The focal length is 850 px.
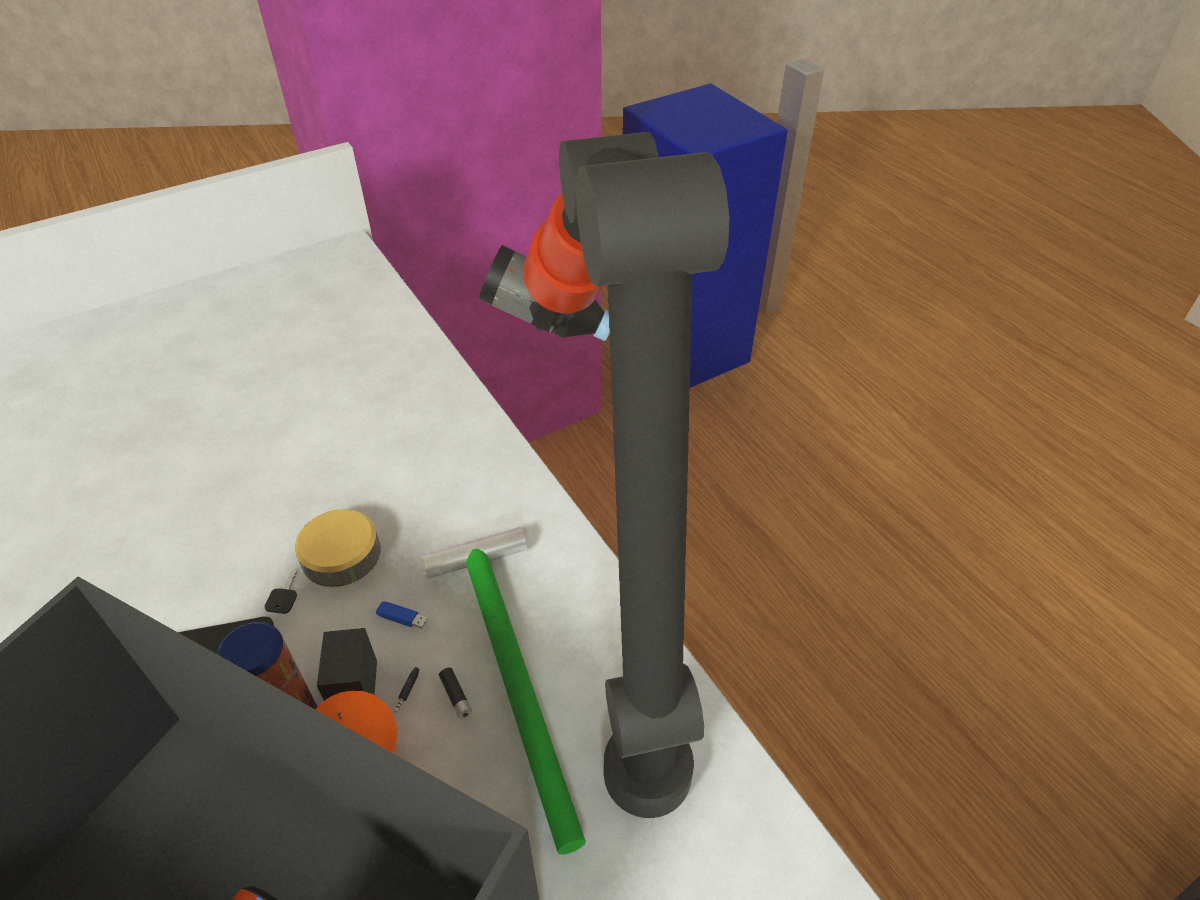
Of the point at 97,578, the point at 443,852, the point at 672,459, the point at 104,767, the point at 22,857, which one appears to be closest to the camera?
the point at 672,459

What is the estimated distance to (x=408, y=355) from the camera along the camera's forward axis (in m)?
1.17

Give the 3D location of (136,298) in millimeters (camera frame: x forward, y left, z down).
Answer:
(1263, 687, -225)

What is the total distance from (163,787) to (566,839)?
36.4 centimetres

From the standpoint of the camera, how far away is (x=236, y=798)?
2.453 feet

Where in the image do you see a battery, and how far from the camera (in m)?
[455, 693], 0.805 m

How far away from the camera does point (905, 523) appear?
2.15 meters

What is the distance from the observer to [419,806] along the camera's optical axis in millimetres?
582

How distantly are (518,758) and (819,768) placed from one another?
112.6 centimetres

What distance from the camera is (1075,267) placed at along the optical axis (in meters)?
2.92

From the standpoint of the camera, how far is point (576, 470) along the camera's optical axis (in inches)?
89.54

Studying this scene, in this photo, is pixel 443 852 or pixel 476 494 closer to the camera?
pixel 443 852

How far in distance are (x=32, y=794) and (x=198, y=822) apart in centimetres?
12.9

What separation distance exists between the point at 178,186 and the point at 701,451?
1.46 metres

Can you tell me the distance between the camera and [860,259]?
9.714 ft

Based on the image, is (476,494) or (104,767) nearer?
(104,767)

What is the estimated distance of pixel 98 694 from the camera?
69.9 cm

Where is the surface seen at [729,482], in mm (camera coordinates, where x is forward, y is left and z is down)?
(2243, -341, 86)

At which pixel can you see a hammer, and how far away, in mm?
(514,674), 806 mm
